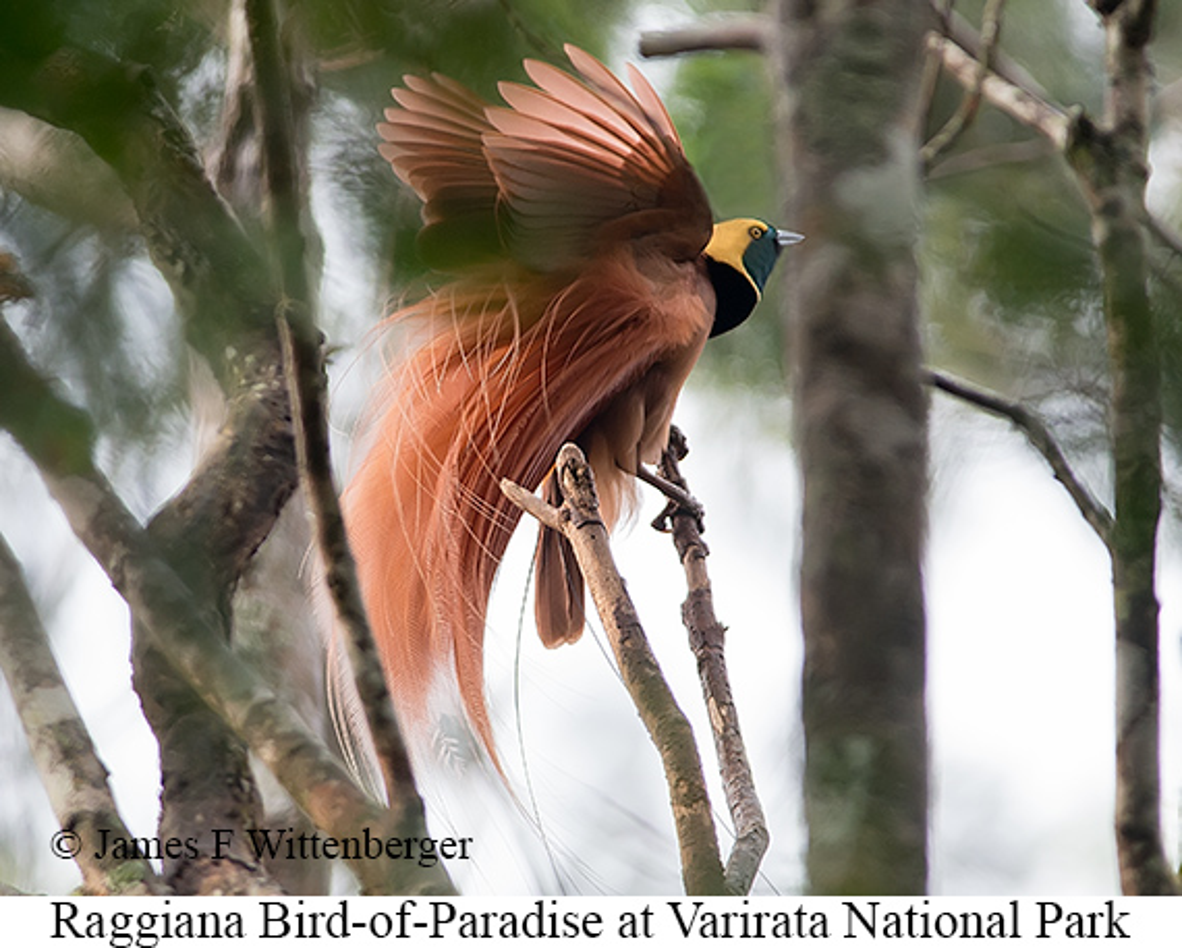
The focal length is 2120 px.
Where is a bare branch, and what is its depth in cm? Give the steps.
Location: (714, 685)
Edges: (672, 432), (751, 884)
Apparent size = √((751 − 672)² + (884 − 432)²) = 459 px
Actual size ≈ 32.0 cm
Distance from the camera = focal length × actual size / apparent size = 2120 × 32.0 / 459 = 147.8 cm
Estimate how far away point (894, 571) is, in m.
1.23
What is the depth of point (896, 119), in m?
1.36
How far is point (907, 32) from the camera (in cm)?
138.0
